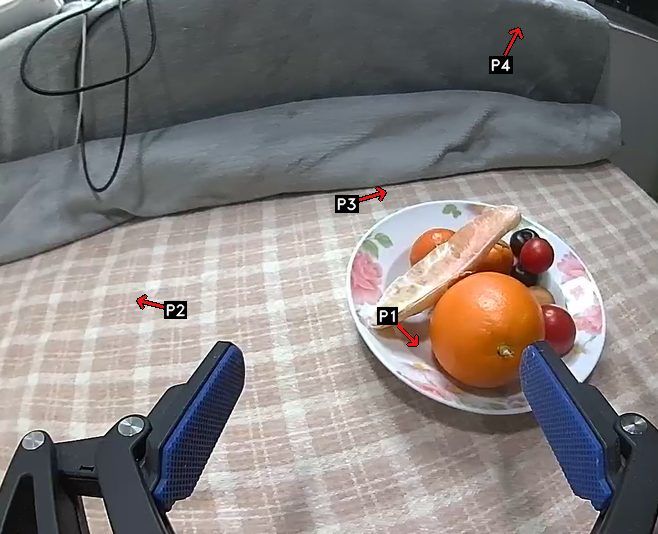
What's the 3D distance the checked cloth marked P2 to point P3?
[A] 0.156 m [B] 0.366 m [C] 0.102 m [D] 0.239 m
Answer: D
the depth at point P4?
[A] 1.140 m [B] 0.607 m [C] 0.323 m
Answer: C
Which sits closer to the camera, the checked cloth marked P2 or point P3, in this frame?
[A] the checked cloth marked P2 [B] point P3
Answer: A
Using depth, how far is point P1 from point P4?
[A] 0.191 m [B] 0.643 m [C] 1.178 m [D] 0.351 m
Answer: D
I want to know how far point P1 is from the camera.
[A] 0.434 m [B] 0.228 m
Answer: B
